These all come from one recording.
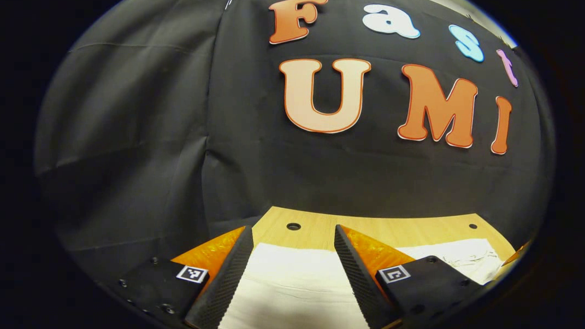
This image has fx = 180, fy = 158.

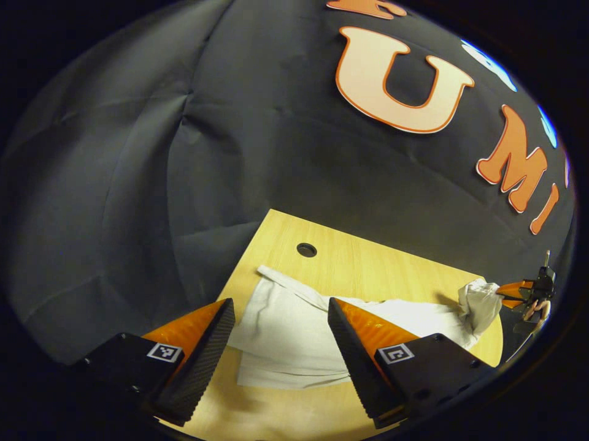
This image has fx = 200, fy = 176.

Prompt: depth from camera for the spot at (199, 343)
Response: 73 mm

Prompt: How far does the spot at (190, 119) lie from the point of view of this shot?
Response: 338 mm

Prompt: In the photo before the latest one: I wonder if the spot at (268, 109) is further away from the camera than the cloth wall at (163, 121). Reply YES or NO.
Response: YES

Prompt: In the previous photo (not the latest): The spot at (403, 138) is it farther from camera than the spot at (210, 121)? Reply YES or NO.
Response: NO

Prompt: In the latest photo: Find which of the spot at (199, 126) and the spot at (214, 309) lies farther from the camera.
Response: the spot at (199, 126)

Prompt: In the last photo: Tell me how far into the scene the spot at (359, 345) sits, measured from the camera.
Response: 78 mm

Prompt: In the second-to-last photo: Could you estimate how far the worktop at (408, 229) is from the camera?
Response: 595 mm

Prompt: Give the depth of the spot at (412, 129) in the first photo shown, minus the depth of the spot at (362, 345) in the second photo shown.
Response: 451 mm

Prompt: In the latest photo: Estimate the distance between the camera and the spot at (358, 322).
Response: 102 mm

